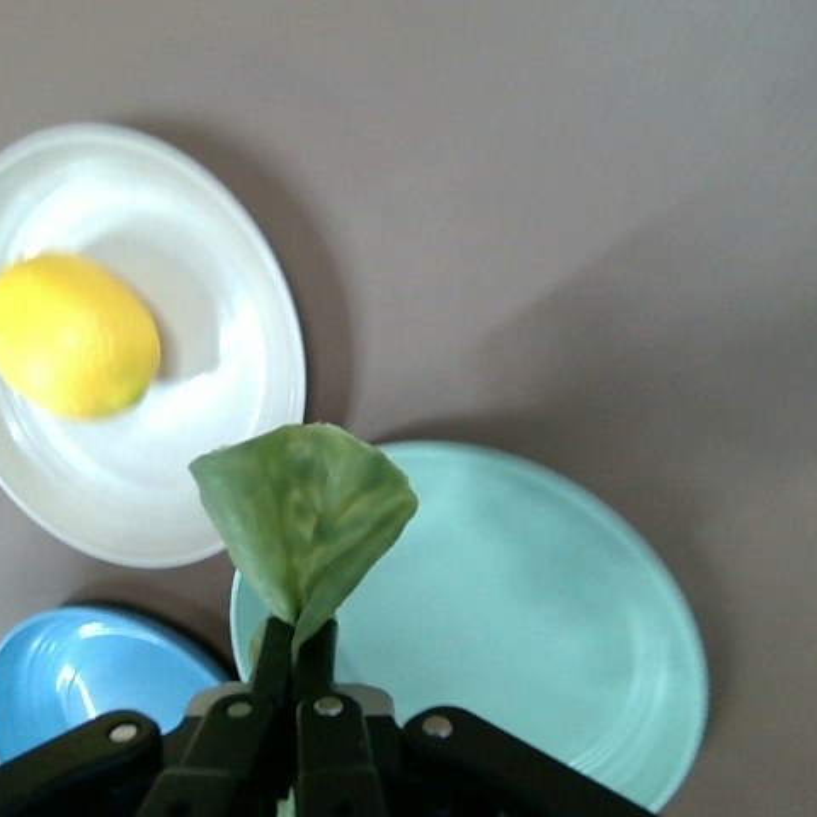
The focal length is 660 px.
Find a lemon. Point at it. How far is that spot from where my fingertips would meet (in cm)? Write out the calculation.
Where the fingertips would meet: pixel (300, 651), depth ≈ 16.4 cm
Lemon: pixel (68, 336), depth ≈ 25.8 cm
Ahead = object depth - fingertip depth = 25.8 - 16.4 = 9.4 cm
Right of the fingertips ≈ -9.7 cm
Down from the fingertips ≈ -8.9 cm
Straight-line distance = √(ahead² + right² + down²) = √(9.4² + (-9.7)² + (-8.9)²) = 16.2 cm
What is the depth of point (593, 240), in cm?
24.0
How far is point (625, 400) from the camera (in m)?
0.250
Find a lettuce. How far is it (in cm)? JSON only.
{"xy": [302, 509], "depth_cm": 14.7}
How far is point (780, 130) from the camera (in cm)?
21.3
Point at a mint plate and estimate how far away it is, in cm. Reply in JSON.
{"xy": [545, 613], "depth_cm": 27.5}
